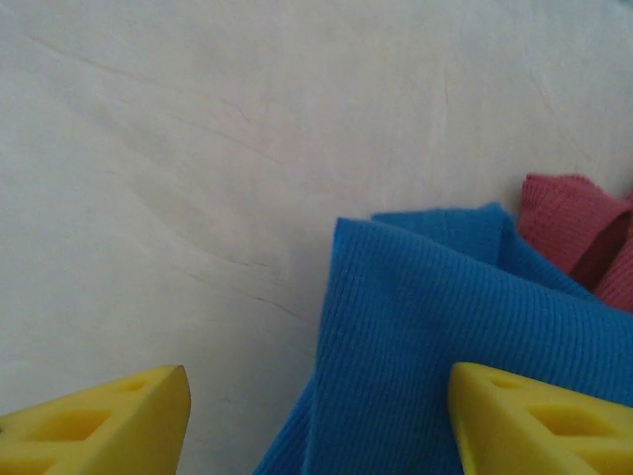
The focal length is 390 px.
is the spot at (439, 105) closer than 4 in to the camera
Options: Yes | No
Answer:
No
Give me the depth of the spot at (266, 397).
Options: 3 in | 5 in | 9 in | 2 in
Answer:
5 in
For this image, is the spot at (458, 374) less than 2 in away from the camera?
Options: No | Yes
Answer:
No
Which object, the spot at (467, 310) or the spot at (54, 182), has more distance to the camera?
Options: the spot at (54, 182) | the spot at (467, 310)
Answer:
the spot at (54, 182)
depth of the spot at (388, 415)
Options: 7 in | 4 in | 2 in
Answer:
4 in
please estimate depth for the spot at (304, 160)
No need to be exact.
Answer:
6 in
